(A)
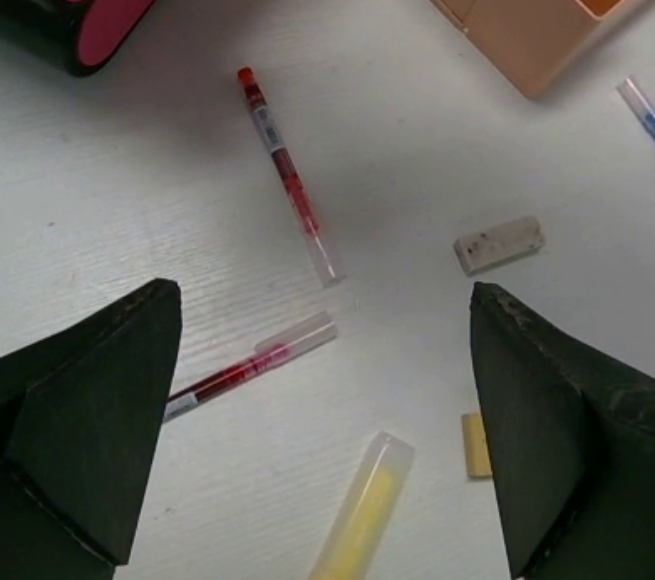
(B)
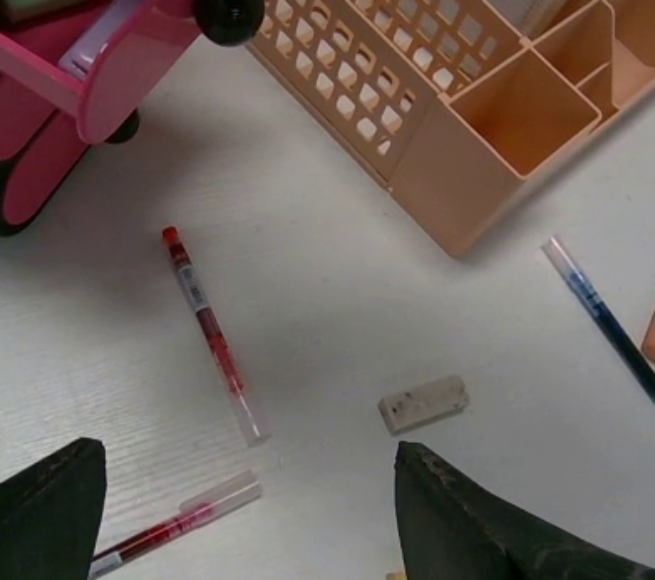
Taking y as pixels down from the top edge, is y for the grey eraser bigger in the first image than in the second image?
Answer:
no
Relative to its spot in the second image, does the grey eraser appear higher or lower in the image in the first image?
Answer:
higher
